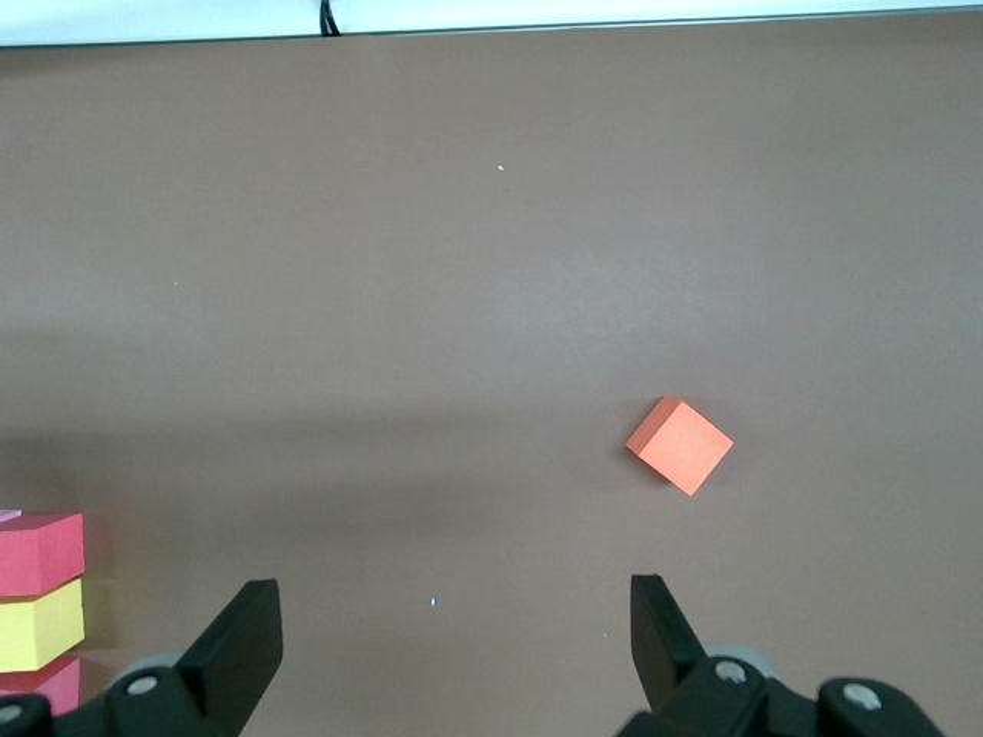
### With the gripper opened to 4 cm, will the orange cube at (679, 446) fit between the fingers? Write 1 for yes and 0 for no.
0

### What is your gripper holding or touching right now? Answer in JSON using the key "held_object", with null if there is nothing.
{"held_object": null}

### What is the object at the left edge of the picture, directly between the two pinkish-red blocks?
A yellow block

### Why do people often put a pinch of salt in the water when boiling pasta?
Salting the water seasons the pasta as it cooks.

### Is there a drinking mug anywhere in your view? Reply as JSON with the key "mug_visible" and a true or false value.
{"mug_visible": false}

